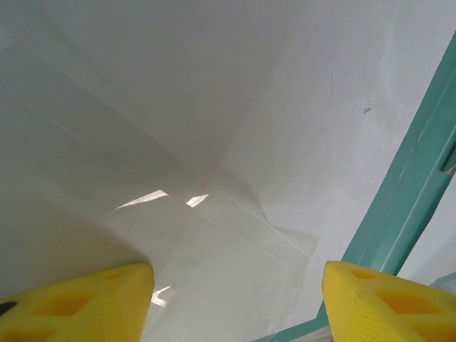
<question>Is the separation between the teal strip at [406, 201] and the tool tip below 6 centimeters? Write 1 for yes and 0 for no.</question>
<answer>0</answer>
